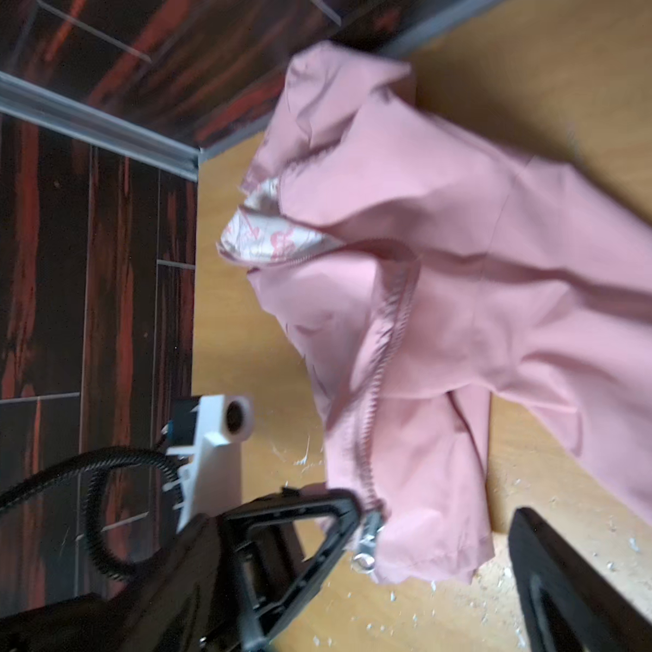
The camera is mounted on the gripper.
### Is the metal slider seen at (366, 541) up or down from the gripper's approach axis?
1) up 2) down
2)

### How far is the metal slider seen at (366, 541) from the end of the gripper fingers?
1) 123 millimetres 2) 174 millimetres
1)

